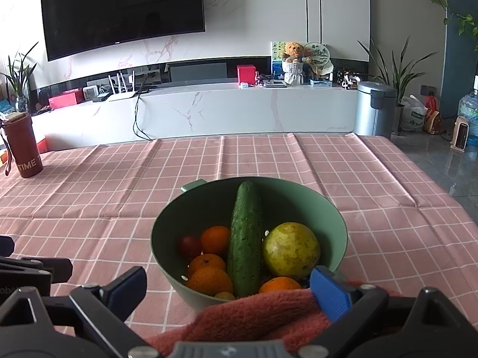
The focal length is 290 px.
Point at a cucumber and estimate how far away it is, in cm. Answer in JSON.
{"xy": [246, 239], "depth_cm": 30.8}
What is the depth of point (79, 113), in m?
1.763
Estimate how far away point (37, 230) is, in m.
0.421
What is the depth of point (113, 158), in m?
0.652
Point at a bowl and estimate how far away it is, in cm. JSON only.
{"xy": [332, 223], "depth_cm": 29.8}
